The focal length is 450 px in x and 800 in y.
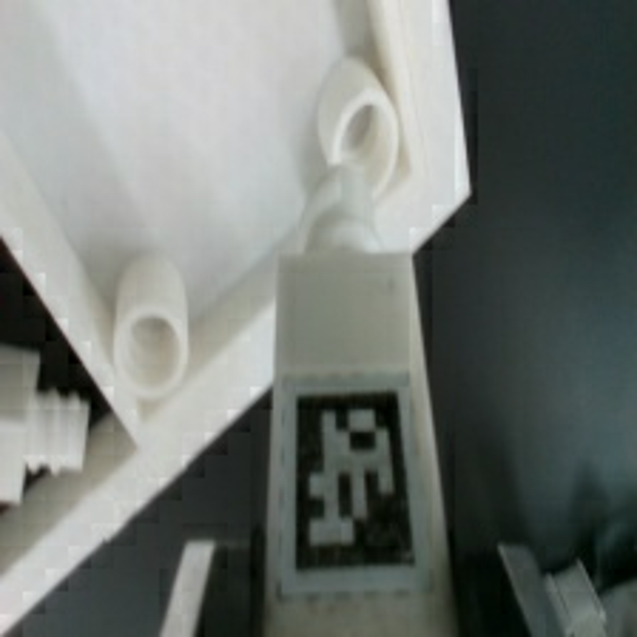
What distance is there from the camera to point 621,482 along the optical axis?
445 millimetres

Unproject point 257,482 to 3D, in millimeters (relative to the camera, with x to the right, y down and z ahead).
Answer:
(-45, 64, 304)

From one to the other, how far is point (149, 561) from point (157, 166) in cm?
16.5

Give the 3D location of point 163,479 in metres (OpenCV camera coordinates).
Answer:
(-0.085, 0.050, 0.241)

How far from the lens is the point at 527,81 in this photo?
25.4cm

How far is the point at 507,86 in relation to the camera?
252mm

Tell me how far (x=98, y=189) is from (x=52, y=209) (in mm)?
20

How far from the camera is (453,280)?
0.952 ft

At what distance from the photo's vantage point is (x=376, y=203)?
22.3cm

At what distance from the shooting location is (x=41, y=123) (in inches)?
7.55

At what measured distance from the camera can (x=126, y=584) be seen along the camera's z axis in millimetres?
303

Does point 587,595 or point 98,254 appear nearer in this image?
point 98,254

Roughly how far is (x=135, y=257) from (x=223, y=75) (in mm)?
68

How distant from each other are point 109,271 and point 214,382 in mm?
59

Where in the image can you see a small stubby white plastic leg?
[342, 220]

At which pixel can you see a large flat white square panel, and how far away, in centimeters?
(200,200), 22.1 centimeters

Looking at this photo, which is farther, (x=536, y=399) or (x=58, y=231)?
(x=536, y=399)

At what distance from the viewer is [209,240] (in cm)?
22.9

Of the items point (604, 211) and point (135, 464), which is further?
point (604, 211)
